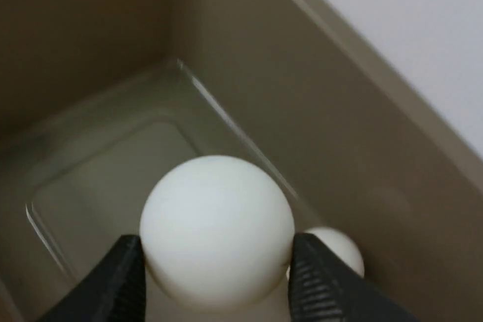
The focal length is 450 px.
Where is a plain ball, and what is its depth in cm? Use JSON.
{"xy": [217, 228], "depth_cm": 10.3}
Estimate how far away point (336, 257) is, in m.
0.100
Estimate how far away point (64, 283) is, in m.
0.216
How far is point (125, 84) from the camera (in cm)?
27.1
